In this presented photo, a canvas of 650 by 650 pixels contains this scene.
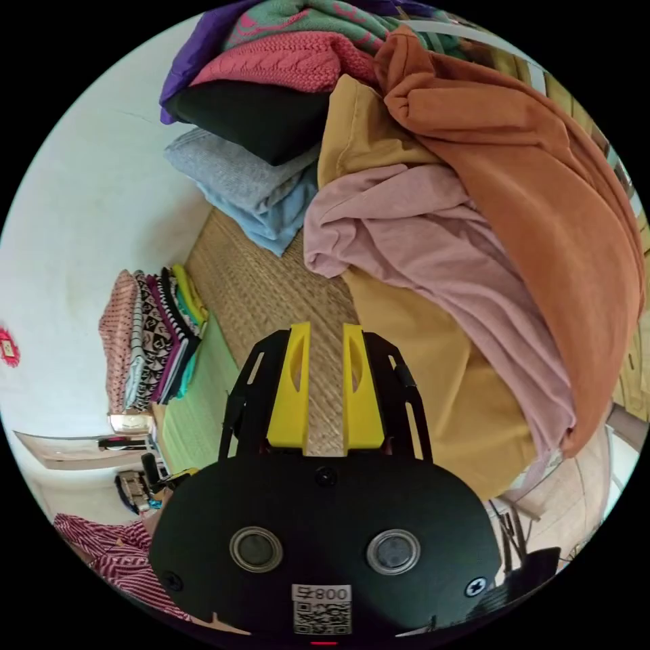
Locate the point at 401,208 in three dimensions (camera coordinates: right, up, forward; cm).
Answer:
(7.5, 12.3, 16.0)

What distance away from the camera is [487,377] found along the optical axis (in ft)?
0.506

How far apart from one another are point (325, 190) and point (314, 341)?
0.192m

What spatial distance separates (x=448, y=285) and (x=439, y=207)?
0.081 m

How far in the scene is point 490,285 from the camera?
0.145 metres

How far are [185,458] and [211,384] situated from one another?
0.537m

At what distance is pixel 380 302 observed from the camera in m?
0.219

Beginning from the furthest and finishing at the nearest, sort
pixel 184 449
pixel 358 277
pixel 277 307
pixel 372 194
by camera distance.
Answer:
pixel 184 449 > pixel 277 307 > pixel 358 277 > pixel 372 194

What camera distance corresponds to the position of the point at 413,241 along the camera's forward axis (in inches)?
7.07

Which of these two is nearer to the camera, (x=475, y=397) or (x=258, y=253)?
(x=475, y=397)

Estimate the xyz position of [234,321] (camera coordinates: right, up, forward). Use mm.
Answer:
(-192, 19, 367)

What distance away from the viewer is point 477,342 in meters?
0.160

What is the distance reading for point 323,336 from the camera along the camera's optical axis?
259 millimetres

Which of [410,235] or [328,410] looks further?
[328,410]

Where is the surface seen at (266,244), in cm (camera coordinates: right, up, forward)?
(-9.9, 13.9, 28.1)

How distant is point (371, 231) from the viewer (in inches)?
7.76

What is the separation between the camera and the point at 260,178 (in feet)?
0.593

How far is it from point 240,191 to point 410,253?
8.86 inches

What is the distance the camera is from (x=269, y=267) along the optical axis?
0.320 m

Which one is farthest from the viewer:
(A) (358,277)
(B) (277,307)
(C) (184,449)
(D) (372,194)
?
(C) (184,449)

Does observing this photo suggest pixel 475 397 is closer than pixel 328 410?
Yes

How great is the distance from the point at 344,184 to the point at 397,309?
0.152m

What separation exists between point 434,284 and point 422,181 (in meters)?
0.109
